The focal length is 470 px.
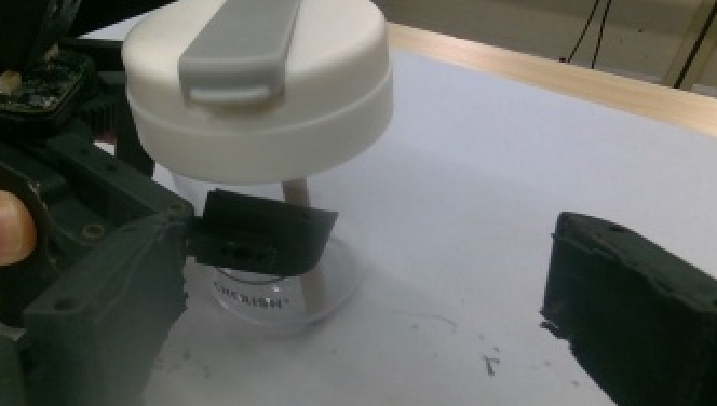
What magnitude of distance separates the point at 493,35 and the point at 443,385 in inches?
56.09

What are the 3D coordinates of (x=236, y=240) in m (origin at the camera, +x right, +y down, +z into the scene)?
(-0.034, 0.010, 0.127)

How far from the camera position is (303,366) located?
7.00 inches

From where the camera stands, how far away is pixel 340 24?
0.133m

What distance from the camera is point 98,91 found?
0.158 meters

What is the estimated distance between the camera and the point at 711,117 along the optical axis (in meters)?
0.356

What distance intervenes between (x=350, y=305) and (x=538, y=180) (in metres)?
0.133

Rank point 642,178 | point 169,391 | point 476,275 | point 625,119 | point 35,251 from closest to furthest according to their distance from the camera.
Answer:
point 35,251
point 169,391
point 476,275
point 642,178
point 625,119

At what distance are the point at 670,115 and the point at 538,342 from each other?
0.846 ft

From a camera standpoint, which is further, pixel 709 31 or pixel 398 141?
pixel 709 31

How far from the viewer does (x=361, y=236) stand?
23.1 centimetres

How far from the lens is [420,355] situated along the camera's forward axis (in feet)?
0.599

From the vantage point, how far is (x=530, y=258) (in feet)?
0.727

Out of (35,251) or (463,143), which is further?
(463,143)

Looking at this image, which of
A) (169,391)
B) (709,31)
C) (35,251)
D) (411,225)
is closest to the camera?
(35,251)

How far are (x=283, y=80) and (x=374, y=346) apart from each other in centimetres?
11.5

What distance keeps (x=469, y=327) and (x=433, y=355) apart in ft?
0.068

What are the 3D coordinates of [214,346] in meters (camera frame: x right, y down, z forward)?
(-0.058, 0.058, 0.183)

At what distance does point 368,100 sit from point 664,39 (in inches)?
54.80

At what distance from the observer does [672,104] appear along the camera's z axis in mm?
370

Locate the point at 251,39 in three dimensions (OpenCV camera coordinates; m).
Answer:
(-0.027, -0.042, 0.119)

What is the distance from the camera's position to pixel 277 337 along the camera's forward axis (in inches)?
7.37

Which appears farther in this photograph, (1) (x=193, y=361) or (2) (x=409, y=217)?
(2) (x=409, y=217)
